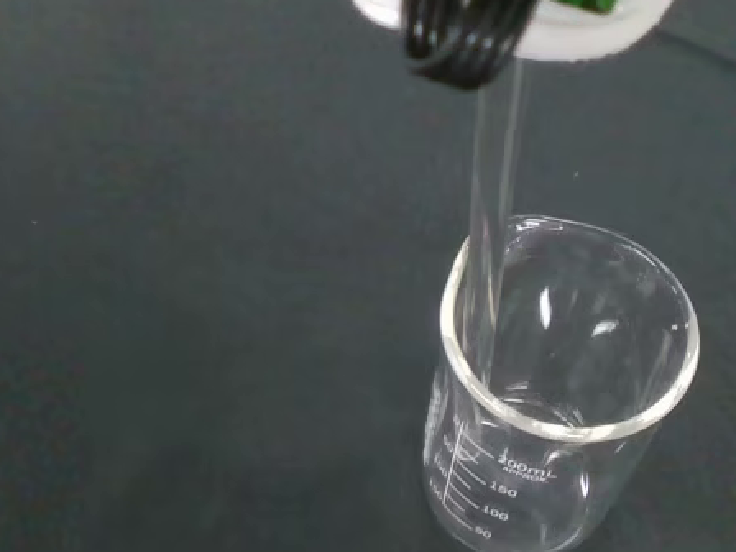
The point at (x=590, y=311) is 6.9 centimeters above the table.
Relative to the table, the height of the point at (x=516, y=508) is 4.4 centimeters.
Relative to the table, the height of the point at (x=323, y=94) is 0.0 centimeters.
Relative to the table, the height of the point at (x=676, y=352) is 9.3 centimeters.
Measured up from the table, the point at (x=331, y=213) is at 0.0 centimeters.
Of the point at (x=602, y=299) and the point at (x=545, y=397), the point at (x=545, y=397) is lower.
